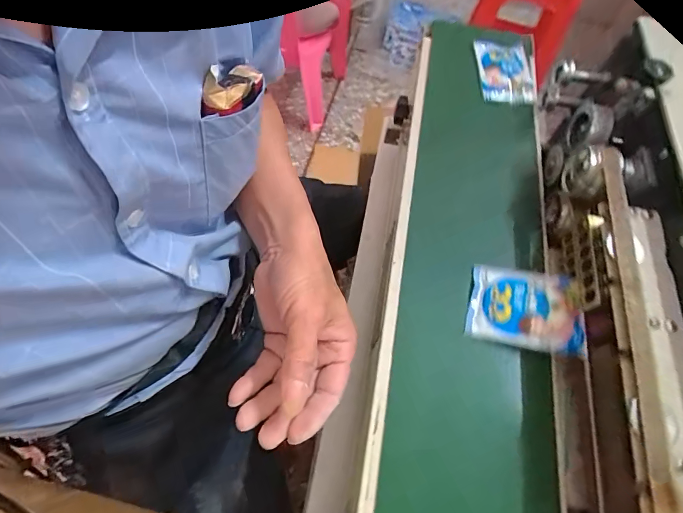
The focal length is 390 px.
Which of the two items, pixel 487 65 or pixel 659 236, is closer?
pixel 659 236

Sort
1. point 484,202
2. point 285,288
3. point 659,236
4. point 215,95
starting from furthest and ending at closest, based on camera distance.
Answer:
point 484,202, point 659,236, point 285,288, point 215,95

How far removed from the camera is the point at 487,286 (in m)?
0.369

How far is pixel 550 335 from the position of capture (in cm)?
34.1

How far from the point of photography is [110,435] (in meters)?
0.375

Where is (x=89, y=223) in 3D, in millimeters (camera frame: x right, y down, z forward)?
(-132, -17, 205)

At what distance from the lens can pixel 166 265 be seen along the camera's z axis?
0.269 m

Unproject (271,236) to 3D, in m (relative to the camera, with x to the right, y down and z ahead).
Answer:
(-0.059, -0.017, 0.333)

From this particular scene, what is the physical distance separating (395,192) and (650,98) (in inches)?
11.07

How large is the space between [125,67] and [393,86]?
5.584 feet

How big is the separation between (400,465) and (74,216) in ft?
1.277

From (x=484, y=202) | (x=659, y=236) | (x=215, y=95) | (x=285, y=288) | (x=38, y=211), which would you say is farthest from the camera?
(x=484, y=202)

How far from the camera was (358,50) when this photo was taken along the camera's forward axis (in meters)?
1.782

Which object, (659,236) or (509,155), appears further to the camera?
(509,155)

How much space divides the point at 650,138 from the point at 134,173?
44.0cm

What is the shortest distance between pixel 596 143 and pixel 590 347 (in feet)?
0.646

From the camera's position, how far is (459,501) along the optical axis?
1.199 feet

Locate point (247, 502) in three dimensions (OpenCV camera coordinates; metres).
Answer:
(-0.111, 0.289, 0.459)

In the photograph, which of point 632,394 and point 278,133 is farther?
point 278,133

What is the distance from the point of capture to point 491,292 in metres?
0.363

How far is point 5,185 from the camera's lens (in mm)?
163

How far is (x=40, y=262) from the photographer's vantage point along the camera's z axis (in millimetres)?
192

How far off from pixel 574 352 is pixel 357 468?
8.65 inches
